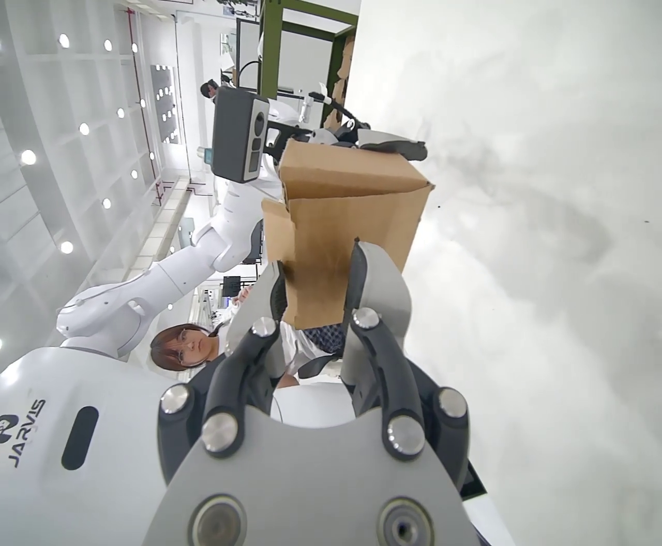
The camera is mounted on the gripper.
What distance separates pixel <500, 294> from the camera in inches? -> 9.2 inches
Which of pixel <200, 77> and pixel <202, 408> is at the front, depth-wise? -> Pixel <202, 408>
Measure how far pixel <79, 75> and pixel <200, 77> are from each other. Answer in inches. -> 87.0 inches
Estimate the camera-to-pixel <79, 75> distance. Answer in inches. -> 146.8 inches
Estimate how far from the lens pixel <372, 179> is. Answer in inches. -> 5.2 inches
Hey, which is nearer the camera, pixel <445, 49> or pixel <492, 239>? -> Pixel <492, 239>
